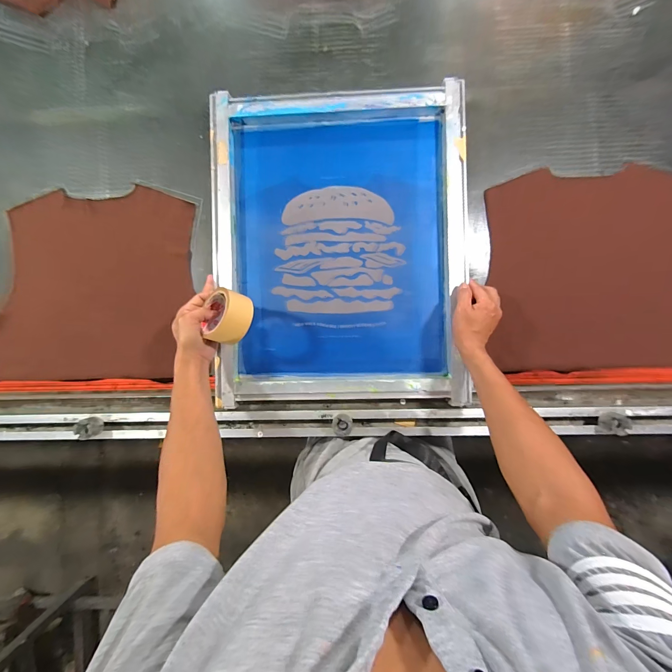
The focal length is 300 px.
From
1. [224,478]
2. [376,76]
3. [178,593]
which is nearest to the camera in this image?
[178,593]

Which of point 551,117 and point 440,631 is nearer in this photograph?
point 440,631

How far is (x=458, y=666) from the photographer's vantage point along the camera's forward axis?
0.548ft

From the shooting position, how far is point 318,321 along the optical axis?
61.1 cm

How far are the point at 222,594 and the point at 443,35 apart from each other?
3.043ft

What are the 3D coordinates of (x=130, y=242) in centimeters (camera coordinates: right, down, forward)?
(-44.0, -20.1, 64.2)

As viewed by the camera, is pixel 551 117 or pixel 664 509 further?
pixel 664 509

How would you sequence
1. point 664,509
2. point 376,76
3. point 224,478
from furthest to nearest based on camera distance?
1. point 664,509
2. point 376,76
3. point 224,478

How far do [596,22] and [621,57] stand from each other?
0.264 feet

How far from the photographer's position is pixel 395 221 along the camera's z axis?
1.953 ft

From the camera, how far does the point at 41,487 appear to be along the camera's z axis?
129.3cm

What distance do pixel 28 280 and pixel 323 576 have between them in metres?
0.81

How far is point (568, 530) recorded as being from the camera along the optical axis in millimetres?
295

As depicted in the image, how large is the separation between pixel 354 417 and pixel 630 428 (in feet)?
1.60

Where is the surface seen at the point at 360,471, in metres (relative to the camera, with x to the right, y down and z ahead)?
(0.036, 0.196, 0.436)

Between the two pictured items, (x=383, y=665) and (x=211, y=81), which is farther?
(x=211, y=81)

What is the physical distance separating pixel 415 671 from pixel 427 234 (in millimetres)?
589

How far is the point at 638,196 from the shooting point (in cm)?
58.2

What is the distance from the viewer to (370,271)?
0.60 m

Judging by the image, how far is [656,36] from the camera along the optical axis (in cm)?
55.8

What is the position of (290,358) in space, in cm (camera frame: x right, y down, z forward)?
(-9.3, 4.7, 62.0)

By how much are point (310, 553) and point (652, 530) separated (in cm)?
181.6

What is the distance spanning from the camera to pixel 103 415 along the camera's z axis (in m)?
0.59
